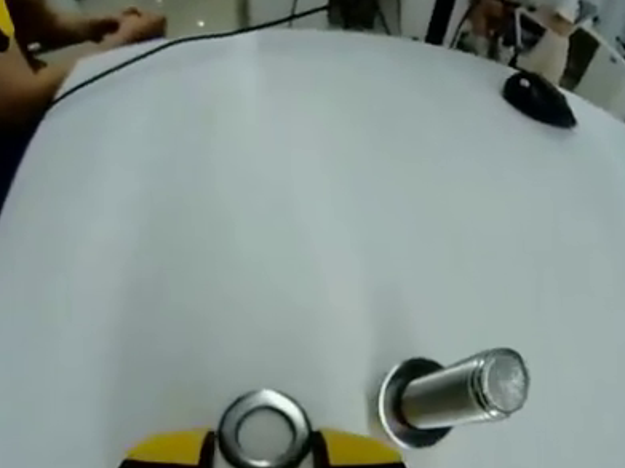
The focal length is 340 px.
At what distance from the camera does the spot at (339,27) appear in millimetres? Return JSON.
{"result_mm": 1991}
Check if the washer at (266,432) is closer to camera than the upright bolt at (457,390). Return JSON.
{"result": false}
What's the camera depth reading for the spot at (111,380) in millimetres? Return JSON.
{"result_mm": 113}
Where along the depth axis is the spot at (261,302), counting from the camera in millimetres? Return JSON.
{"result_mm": 142}
How far from the washer at (266,432) is the upright bolt at (457,390) in millimetres? Return JSON.
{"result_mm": 75}
How far apart, point to point, are the spot at (339,27) and the spot at (481,184) in millimetres? Return JSON.
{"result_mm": 2248}
Distance of the spot at (387,440) from the lens in millimetres? Return JSON.
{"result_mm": 117}
What is the depth value of the spot at (481,184) in millimetres? Return JSON.
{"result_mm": 206}
